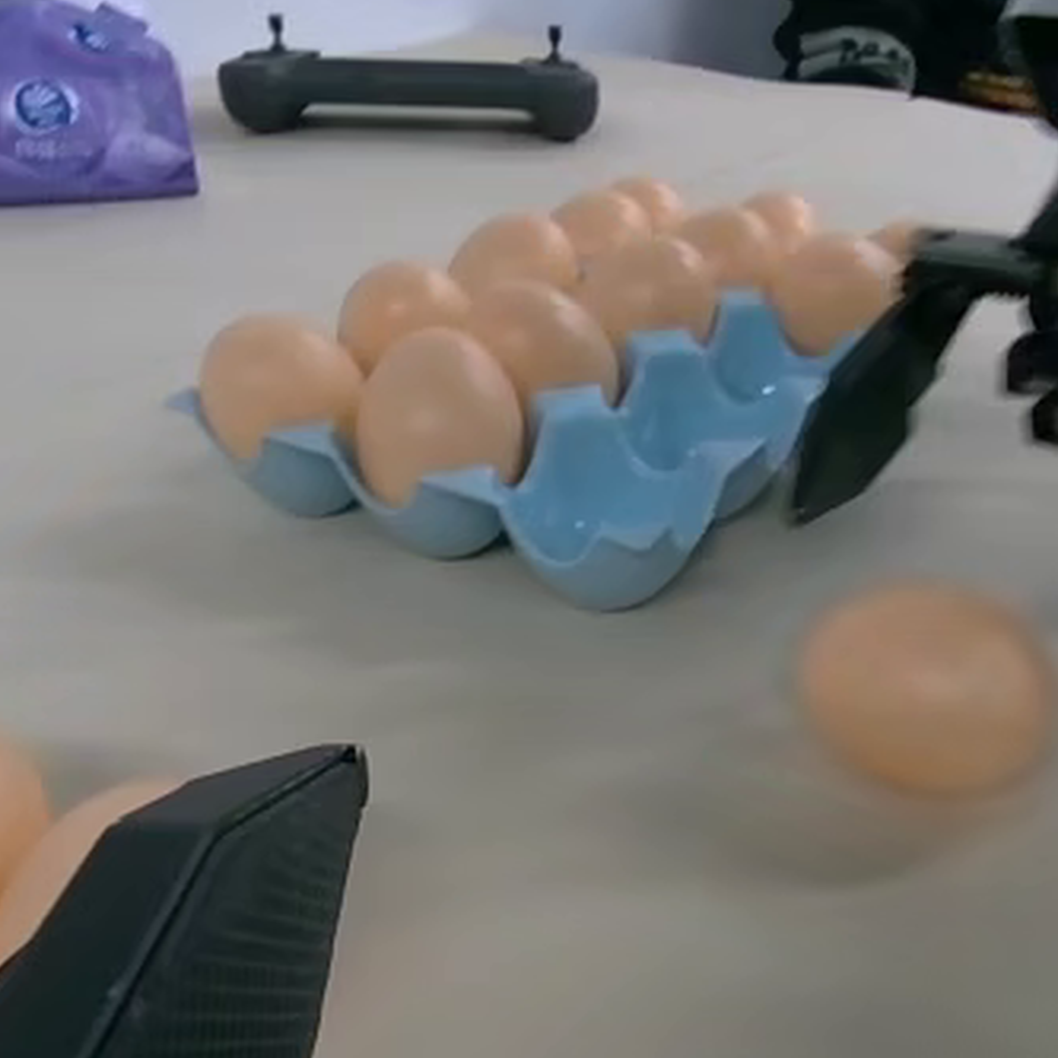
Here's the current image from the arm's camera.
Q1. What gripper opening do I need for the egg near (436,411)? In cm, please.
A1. 3.7 cm

